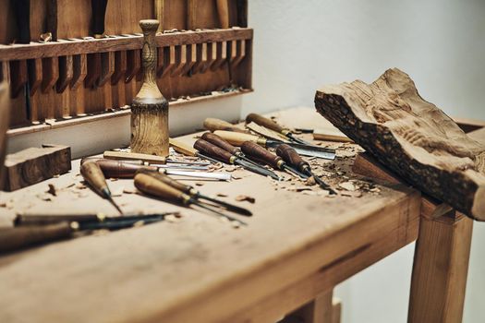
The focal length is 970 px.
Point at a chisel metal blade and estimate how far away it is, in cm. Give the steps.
Pixel: (200, 174)
Edge pixels: (163, 172), (231, 177)
Span in the image = sqrt((231 - 163)**2 + (177 - 172)**2) = 68 px
Real span ~ 11.9 cm
Distance from the camera = focal length * real span / span in the image = 970 * 11.9 / 68 = 169.8 cm
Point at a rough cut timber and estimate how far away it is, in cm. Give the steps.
Pixel: (35, 165)
Edge pixels: (5, 176), (70, 153)
Span in the image = sqrt((70 - 5)**2 + (176 - 153)**2) = 69 px
Real span ~ 11.9 cm
Distance from the camera = focal length * real span / span in the image = 970 * 11.9 / 69 = 167.3 cm
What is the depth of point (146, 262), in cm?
137.7
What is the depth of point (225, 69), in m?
2.16
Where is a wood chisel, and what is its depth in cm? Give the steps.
Pixel: (134, 168)
Edge pixels: (99, 166), (231, 176)
Span in the image = sqrt((231 - 99)**2 + (176 - 166)**2) = 132 px
Real span ~ 23.1 cm
Distance from the camera = focal length * real span / span in the image = 970 * 23.1 / 132 = 169.8 cm
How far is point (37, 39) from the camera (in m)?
1.75
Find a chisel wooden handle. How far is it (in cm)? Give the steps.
Pixel: (120, 168)
Edge pixels: (100, 167), (156, 170)
Span in the image = sqrt((156 - 100)**2 + (170 - 167)**2) = 56 px
Real span ~ 9.8 cm
Distance from the camera = focal length * real span / span in the image = 970 * 9.8 / 56 = 169.8 cm
